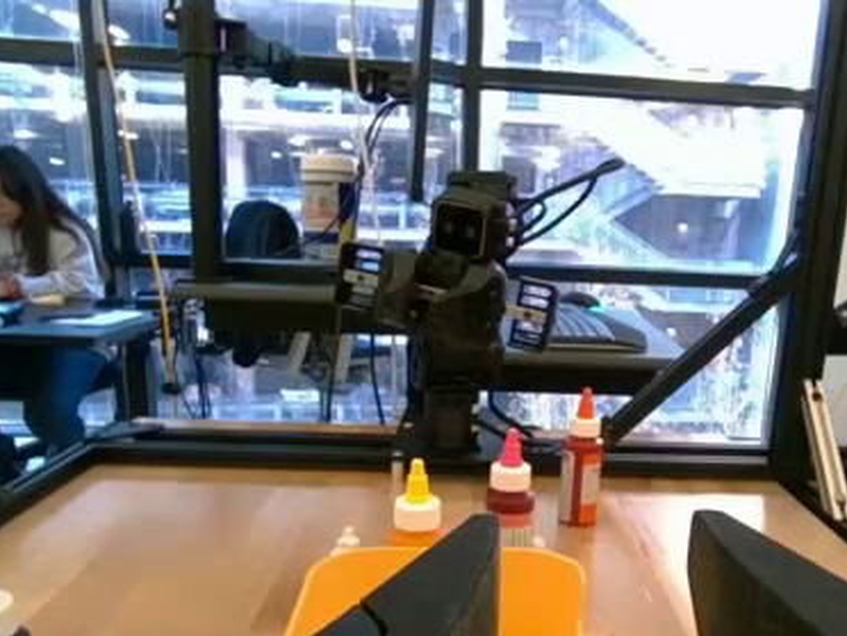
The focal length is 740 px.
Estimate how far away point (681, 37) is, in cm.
304.4
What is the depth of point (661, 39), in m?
3.044
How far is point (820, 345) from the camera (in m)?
0.732
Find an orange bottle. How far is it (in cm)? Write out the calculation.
Position in the image: (584, 431)
Edge pixels: (576, 525), (589, 389)
Size in the image = √((589 − 576)² + (525 − 389)²) = 137 px
Physical size ≈ 11.8 cm
Depth = focal length × physical size / size in the image = 740 × 11.8 / 137 = 63.7 cm
